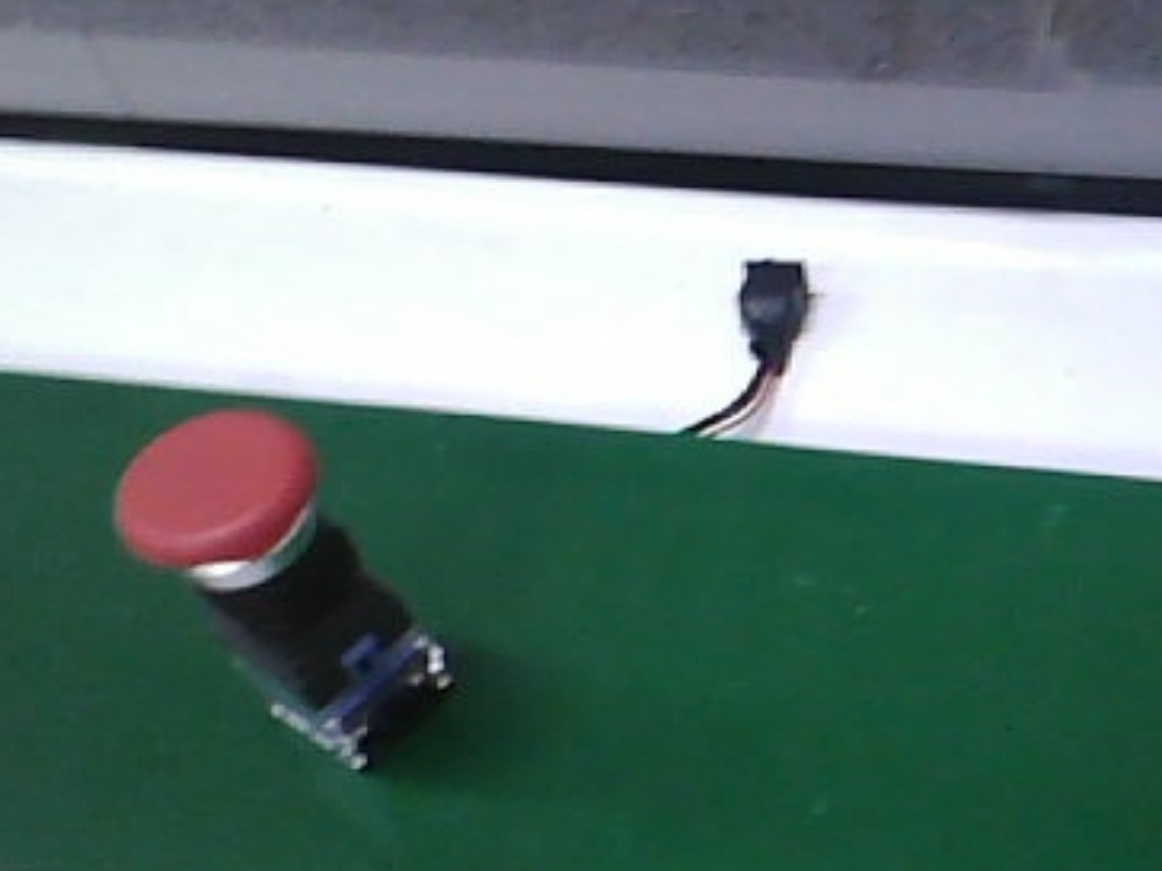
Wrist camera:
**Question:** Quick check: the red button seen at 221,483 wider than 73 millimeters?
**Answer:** No

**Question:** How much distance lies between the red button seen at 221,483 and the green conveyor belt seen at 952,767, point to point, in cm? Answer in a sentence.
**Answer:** The vector from the red button seen at 221,483 to the green conveyor belt seen at 952,767 has a length of 15.0 centimeters.

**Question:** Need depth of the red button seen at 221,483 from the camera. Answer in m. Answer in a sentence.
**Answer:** The red button seen at 221,483 sits 0.283 meters from the camera.

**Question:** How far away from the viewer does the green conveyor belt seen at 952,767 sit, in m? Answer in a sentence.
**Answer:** From the lens, the green conveyor belt seen at 952,767 is about 0.320 meters away.

